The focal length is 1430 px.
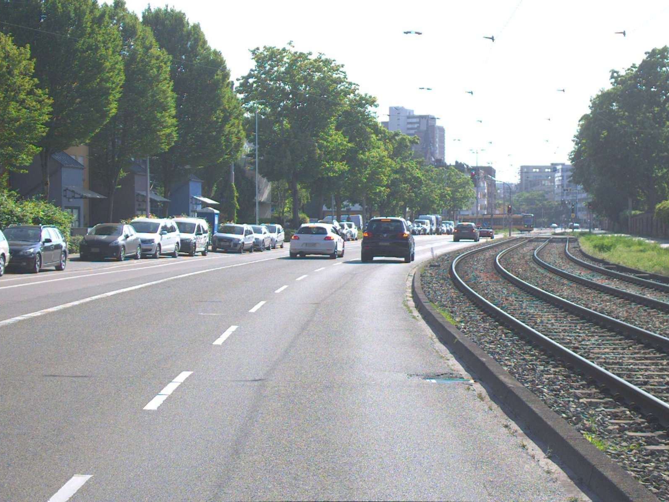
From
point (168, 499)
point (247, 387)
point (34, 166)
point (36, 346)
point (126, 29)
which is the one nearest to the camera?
point (168, 499)

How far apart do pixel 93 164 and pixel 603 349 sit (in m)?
53.8

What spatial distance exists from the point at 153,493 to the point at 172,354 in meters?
8.07

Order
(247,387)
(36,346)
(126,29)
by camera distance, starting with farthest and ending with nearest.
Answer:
(126,29) → (36,346) → (247,387)

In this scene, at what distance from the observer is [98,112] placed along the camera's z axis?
2420 inches

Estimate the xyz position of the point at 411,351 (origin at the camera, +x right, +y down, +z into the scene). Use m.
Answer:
(0.91, 1.18, 16.94)

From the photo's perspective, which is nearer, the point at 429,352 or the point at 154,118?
the point at 429,352

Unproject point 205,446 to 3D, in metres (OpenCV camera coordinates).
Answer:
(-0.86, 1.30, 9.57)

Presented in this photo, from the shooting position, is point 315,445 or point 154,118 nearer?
point 315,445

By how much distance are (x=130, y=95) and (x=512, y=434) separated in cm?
5398

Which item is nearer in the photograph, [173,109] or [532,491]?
[532,491]

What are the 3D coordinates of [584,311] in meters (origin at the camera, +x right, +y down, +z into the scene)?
(4.23, 1.02, 24.25)

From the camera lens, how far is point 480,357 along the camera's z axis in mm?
15941

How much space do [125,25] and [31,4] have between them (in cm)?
409

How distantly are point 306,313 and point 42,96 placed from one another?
34.8 m

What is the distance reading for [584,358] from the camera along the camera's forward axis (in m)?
15.1

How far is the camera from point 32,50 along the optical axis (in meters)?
55.1

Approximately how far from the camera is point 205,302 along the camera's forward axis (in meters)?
24.7

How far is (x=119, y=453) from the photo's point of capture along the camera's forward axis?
9273mm

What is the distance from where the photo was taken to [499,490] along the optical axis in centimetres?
817

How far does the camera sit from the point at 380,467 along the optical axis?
8.87 meters

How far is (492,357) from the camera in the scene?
14.9 metres

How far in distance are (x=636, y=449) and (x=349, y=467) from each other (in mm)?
2201
